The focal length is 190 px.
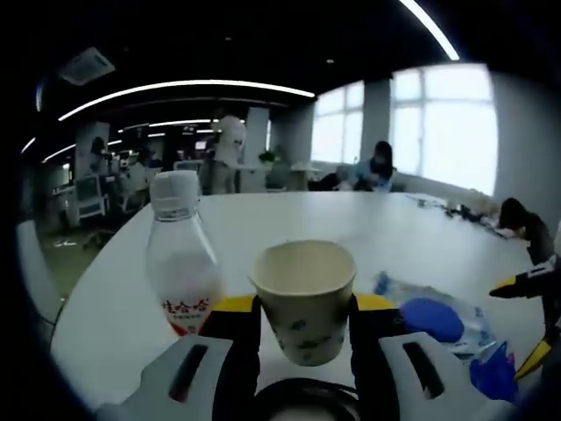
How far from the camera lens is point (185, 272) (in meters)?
0.088

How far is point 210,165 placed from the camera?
214.1cm

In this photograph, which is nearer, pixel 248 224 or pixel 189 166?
pixel 248 224

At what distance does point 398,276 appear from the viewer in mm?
300

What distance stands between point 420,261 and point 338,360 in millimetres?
313

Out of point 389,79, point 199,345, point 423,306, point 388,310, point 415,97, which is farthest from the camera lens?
point 389,79

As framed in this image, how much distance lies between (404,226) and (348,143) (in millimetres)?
3196

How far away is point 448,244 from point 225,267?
619mm

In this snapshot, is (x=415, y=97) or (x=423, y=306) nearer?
(x=423, y=306)

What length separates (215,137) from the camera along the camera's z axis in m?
2.051

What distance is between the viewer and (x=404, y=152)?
7.659 ft

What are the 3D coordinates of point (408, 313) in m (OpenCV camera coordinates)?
(0.144, 0.129, 0.192)

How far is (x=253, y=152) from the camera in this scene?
202.14 inches

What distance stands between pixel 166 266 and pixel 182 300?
2.3 cm

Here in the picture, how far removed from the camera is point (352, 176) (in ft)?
6.345

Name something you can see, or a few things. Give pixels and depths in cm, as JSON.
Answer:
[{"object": "paper cup", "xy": [304, 300], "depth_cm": 8.1}]

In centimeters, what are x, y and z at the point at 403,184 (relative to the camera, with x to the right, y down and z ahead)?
(152.4, -46.2, 239.6)

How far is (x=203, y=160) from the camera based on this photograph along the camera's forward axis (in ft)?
6.502
